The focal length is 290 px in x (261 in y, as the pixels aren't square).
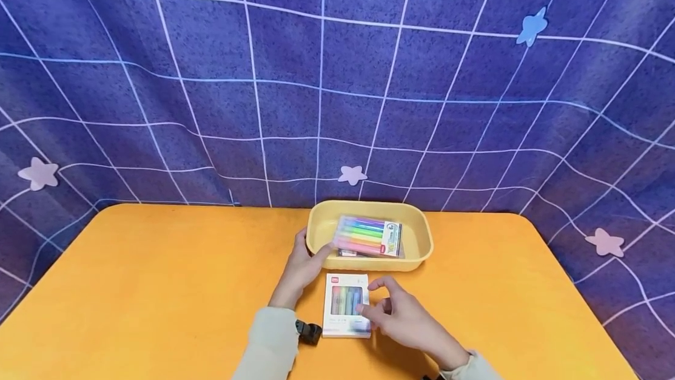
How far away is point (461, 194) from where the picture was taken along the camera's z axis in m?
0.656

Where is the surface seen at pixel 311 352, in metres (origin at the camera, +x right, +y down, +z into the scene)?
(-0.040, 0.276, 0.434)

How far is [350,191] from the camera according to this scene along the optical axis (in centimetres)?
66.5

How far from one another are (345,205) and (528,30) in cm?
45.0

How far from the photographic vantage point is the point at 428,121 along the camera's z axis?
505 mm

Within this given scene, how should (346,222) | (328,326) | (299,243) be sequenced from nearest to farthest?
(328,326) → (299,243) → (346,222)

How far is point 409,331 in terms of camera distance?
0.359 meters

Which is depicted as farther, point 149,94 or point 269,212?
point 269,212

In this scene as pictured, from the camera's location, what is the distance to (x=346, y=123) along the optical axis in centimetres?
52.0

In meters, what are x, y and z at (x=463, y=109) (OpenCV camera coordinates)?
(0.221, -0.155, 0.502)

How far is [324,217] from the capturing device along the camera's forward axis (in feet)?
2.042

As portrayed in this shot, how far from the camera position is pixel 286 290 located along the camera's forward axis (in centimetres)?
43.8

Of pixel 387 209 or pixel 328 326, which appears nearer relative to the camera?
pixel 328 326

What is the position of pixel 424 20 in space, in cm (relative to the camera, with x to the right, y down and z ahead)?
(11.6, -24.9, 38.9)

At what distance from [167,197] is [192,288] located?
0.274 m

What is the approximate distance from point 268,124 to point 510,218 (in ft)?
1.954

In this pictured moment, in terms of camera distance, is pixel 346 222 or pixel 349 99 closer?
pixel 349 99

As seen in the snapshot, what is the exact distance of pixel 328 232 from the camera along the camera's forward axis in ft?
2.011

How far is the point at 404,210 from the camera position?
626 millimetres

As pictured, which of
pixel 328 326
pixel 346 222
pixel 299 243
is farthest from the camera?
pixel 346 222

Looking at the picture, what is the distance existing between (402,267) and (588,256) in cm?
37.5

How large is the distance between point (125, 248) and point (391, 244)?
0.518 meters

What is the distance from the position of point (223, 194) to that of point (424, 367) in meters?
0.538
